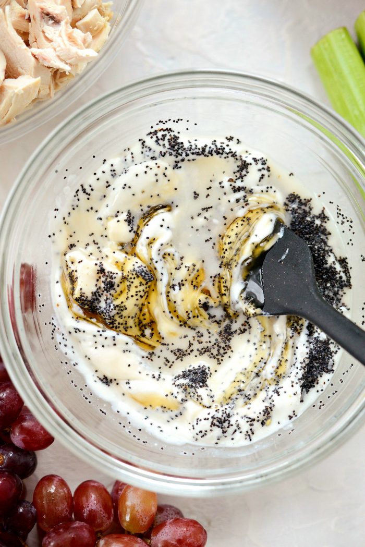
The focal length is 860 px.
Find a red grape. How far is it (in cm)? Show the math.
Position in the image: (52, 502)
Endpoints: (48, 531), (53, 475)
Span in the image = sqrt((53 - 48)^2 + (531 - 475)^2) = 56 px
Real span: about 2.4 cm
Distance from the camera = focal length * real span / span in the image = 860 * 2.4 / 56 = 36.9 cm
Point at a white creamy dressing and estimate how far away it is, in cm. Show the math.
Position in the image: (181, 294)
Endpoints: (135, 146), (227, 444)
Span in the image = sqrt((227 - 135)^2 + (444 - 146)^2) = 312 px
Real span: about 13.6 cm
Distance from the camera = focal length * real span / span in the image = 860 * 13.6 / 312 = 37.5 cm
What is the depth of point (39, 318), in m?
0.373
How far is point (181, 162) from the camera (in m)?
0.365
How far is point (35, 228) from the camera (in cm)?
36.9
